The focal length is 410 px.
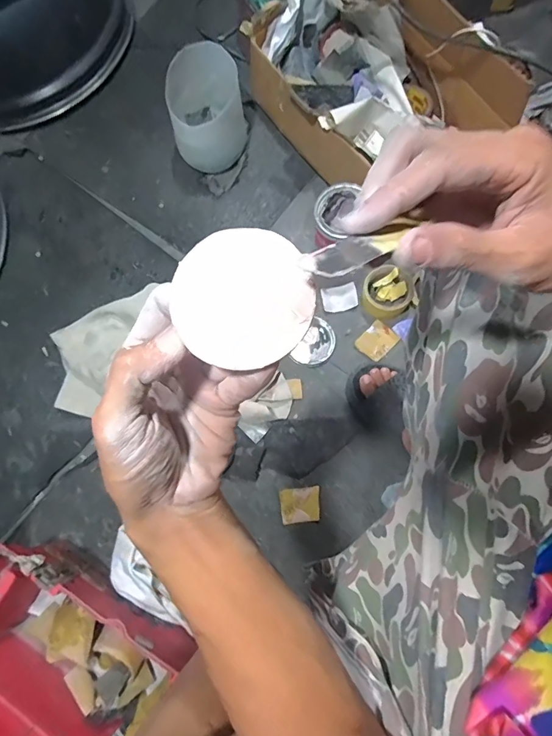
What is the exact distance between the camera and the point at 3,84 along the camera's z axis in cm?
87.3

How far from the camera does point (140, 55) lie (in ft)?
3.191

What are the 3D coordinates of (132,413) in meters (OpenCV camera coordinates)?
(-0.067, 0.021, 0.192)

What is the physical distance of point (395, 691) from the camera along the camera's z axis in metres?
0.336

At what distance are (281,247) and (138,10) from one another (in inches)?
48.36

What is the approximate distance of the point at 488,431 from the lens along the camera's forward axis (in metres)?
0.311

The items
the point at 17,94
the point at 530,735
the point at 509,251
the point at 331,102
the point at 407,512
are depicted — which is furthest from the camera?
the point at 17,94

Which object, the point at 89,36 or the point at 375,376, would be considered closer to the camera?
the point at 375,376

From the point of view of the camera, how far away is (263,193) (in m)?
0.877

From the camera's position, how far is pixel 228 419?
0.243 m

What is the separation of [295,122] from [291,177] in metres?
0.102

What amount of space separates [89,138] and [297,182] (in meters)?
0.491

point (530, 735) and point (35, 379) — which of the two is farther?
point (35, 379)

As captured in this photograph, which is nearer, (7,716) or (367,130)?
(7,716)

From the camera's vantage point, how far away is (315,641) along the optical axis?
0.944ft

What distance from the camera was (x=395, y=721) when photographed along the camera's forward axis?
0.311m

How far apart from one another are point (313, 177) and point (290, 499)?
66.8 cm

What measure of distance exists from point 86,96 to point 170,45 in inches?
9.18

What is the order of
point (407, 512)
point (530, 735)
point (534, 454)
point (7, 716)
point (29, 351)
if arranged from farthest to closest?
1. point (29, 351)
2. point (7, 716)
3. point (407, 512)
4. point (534, 454)
5. point (530, 735)

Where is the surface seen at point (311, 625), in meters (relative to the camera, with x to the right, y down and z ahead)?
(0.025, 0.181, 0.288)

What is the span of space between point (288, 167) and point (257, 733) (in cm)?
90.5

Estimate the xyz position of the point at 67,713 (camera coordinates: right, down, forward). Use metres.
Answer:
(-0.322, 0.534, 0.633)

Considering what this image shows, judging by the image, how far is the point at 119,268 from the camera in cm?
83.9
